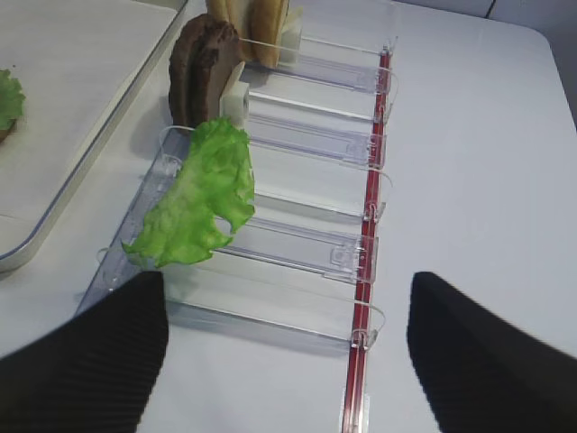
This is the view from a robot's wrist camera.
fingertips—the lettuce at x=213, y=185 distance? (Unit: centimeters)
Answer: 15.5 cm
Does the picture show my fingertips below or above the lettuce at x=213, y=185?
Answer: below
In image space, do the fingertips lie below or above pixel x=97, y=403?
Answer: above
